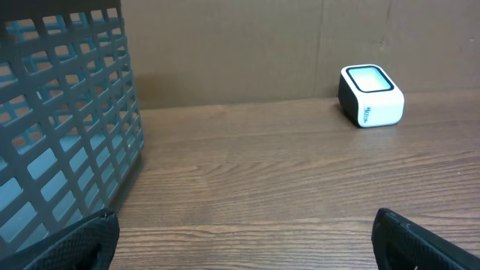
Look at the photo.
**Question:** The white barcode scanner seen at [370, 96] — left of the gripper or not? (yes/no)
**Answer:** No

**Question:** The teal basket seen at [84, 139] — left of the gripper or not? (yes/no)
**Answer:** Yes

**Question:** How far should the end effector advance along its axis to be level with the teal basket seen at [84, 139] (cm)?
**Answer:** Close to 14.6 cm.

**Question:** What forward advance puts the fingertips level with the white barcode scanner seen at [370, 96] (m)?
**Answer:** Estimated 0.367 m.

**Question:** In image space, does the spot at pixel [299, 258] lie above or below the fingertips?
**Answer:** In the image, the spot at pixel [299, 258] is below the fingertips.

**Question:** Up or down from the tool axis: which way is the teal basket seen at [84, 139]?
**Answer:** In gripper coordinates, pointing straight at the teal basket seen at [84, 139] requires the gripper to move down.

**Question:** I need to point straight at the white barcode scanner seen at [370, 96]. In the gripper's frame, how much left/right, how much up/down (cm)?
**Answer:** Shift 24.2 cm to the right and 6.0 cm down.

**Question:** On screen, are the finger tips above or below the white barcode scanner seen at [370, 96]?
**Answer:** In the photo, the finger tips are below the white barcode scanner seen at [370, 96].

